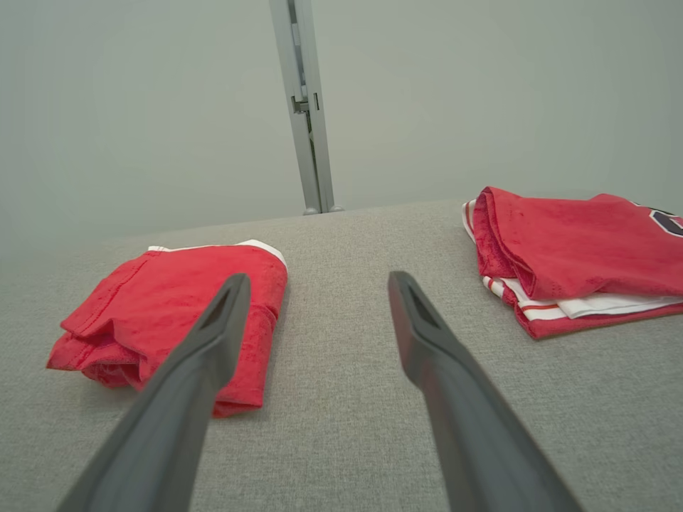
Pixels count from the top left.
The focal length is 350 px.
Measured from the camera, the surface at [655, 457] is 0.197 meters away.
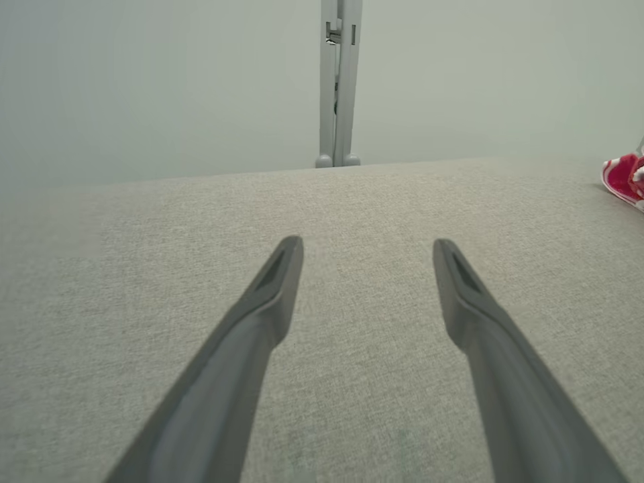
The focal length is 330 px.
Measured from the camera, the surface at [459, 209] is 0.301 meters away.
